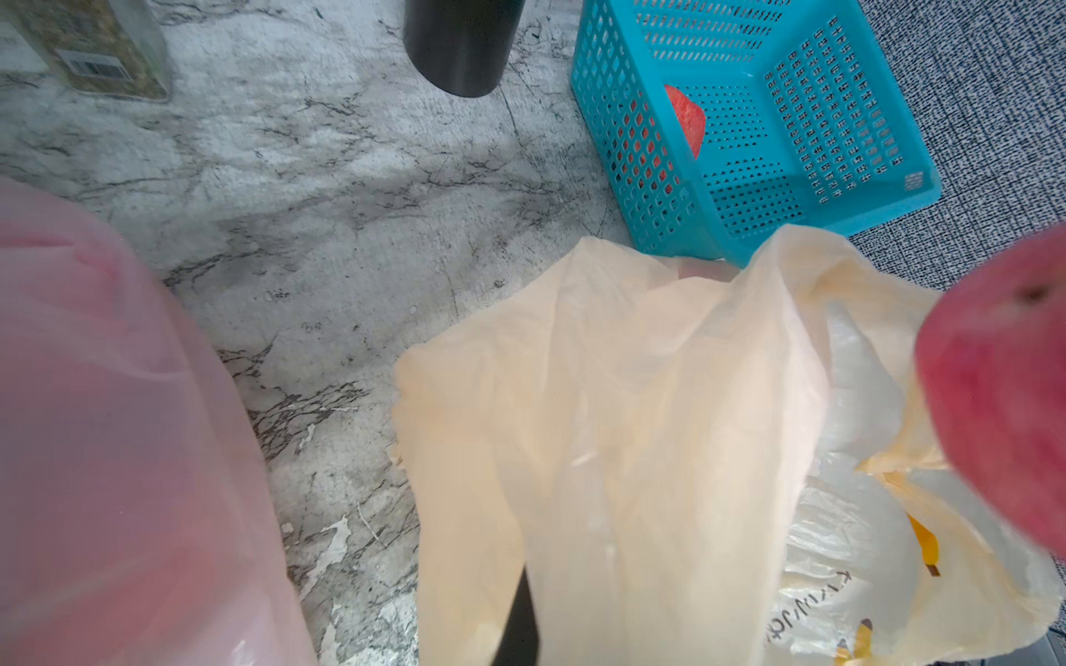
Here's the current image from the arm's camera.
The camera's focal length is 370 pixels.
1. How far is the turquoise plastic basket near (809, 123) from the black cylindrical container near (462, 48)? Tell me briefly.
approx 404 mm
